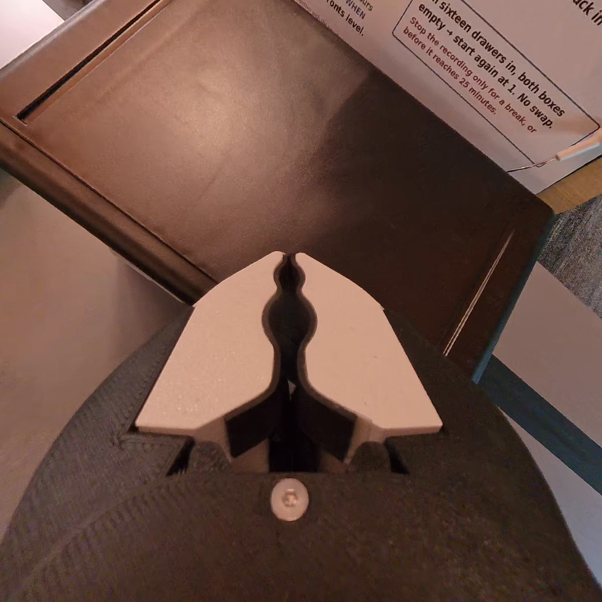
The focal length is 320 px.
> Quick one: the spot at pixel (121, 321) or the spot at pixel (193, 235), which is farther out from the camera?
spot at pixel (121, 321)
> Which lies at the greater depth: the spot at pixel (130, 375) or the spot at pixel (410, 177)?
spot at pixel (410, 177)
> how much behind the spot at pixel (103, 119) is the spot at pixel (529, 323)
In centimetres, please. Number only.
29.6
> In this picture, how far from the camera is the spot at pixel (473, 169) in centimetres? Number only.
17.5
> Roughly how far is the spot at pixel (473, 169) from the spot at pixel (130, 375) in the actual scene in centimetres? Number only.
19.0
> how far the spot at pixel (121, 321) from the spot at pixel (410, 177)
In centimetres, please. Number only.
30.1
